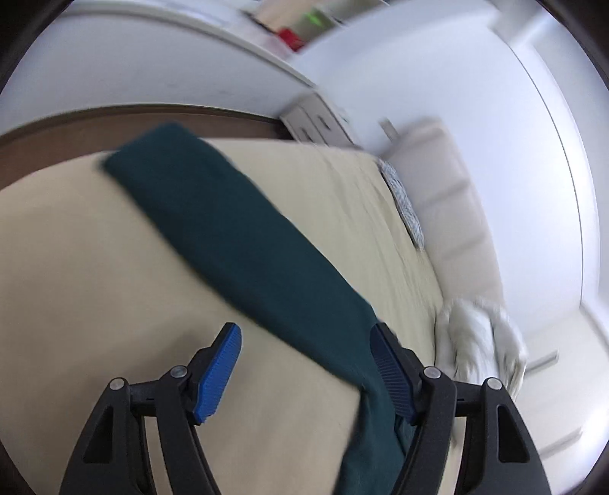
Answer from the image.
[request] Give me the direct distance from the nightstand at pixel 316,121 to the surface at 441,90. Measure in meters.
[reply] About 1.14 m.
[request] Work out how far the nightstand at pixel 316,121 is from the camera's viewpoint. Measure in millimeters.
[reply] About 1493 mm.
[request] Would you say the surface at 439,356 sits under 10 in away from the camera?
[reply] No.
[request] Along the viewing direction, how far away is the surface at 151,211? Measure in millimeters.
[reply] 134 mm from the camera.
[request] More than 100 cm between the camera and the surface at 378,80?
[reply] Yes.
